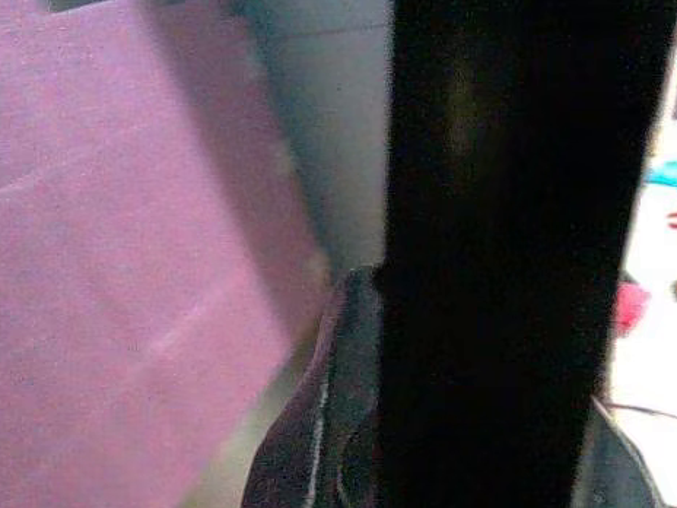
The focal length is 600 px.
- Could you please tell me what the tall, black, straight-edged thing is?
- A black vertical bar or panel, out of focus
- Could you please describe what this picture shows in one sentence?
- A blurry close-up shows a broad black vertical shape in front of a dark item with pale lines, with a pink surface on the left and a bright area on the right.
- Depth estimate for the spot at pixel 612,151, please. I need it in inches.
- 1.7 inches.
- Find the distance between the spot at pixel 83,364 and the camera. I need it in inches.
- 17.7 inches.
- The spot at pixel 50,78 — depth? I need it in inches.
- 17.1 inches.
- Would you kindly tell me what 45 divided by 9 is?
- It is 5
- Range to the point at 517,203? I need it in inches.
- 1.8 inches.
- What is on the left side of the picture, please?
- A flat pink surface, possibly cloth
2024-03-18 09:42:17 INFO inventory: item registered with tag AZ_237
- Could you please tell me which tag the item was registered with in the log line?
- The item was registered with the tag AZ_237.
